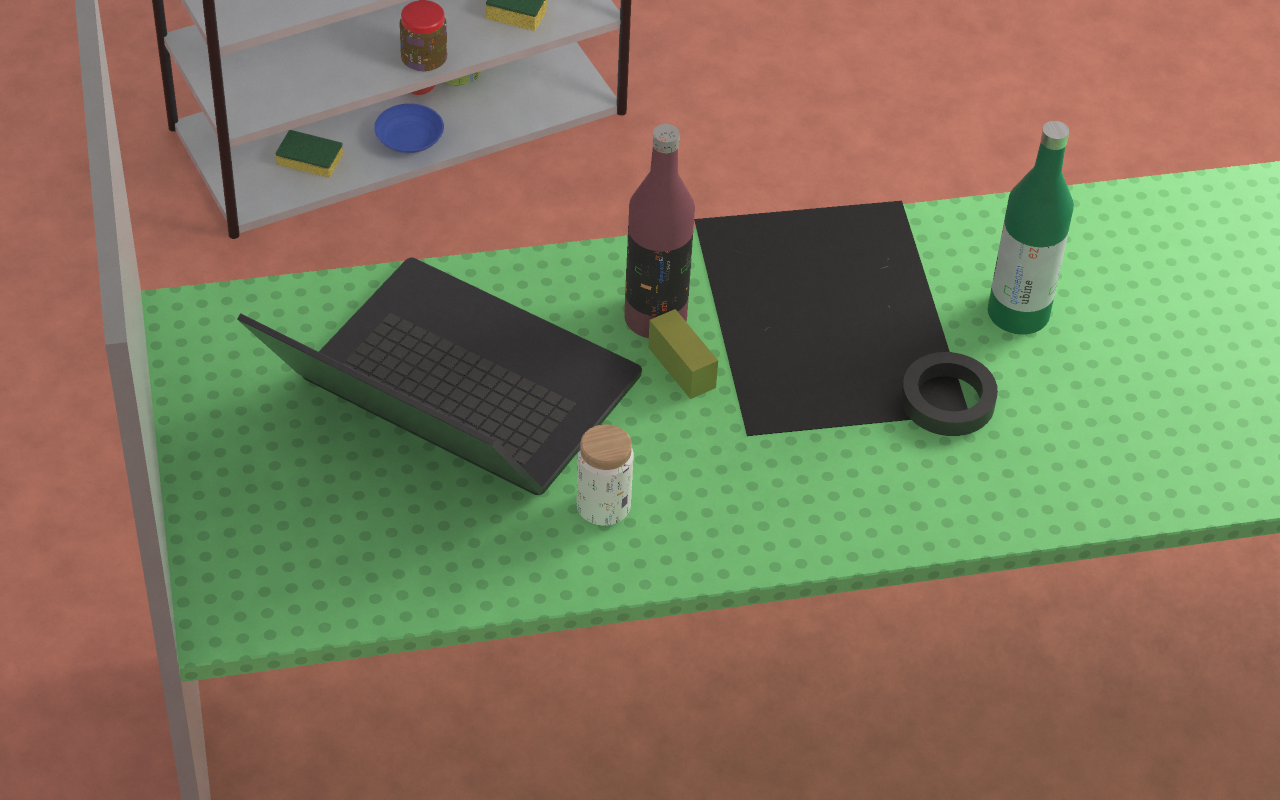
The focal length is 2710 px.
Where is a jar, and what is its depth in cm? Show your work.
Position in the image: (604, 475)
Edges: (577, 475), (632, 475)
Apparent size = 632 - 577 = 55 px
Physical size ≈ 6.1 cm
Distance = focal length × physical size / apparent size = 2710 × 6.1 / 55 = 300.6 cm
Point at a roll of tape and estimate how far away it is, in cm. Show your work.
Position in the image: (944, 418)
Edges: (903, 386), (995, 401)
Apparent size = √((995 - 903)² + (401 - 386)²) = 93 px
Physical size ≈ 10.8 cm
Distance = focal length × physical size / apparent size = 2710 × 10.8 / 93 = 314.7 cm
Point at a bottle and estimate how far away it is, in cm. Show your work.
Position in the image: (1033, 240)
Edges: (1004, 220), (1067, 234)
Apparent size = √((1067 - 1004)² + (234 - 220)²) = 65 px
Physical size ≈ 7.4 cm
Distance = focal length × physical size / apparent size = 2710 × 7.4 / 65 = 308.5 cm
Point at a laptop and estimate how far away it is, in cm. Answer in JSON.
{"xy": [466, 373], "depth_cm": 318.3}
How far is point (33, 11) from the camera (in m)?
4.73
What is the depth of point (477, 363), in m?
3.19
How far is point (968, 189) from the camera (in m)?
4.51
